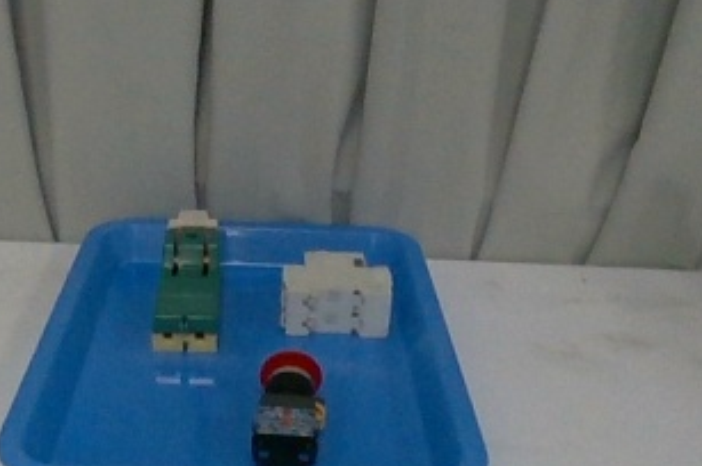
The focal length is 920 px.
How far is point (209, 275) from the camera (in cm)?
65.1
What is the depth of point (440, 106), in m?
0.665
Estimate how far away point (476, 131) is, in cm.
67.8
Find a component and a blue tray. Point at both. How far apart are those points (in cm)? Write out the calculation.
Component: at (334, 293), depth: about 62.7 cm
Blue tray: at (110, 419), depth: about 55.1 cm
Gap in the image plane: about 16.2 cm
Depth gap = 62.7 - 55.1 = 7.6 cm
Total distance = sqrt(gap in the image plane^2 + depth gap^2) = sqrt(16.2^2 + 7.6^2) = 17.9 cm
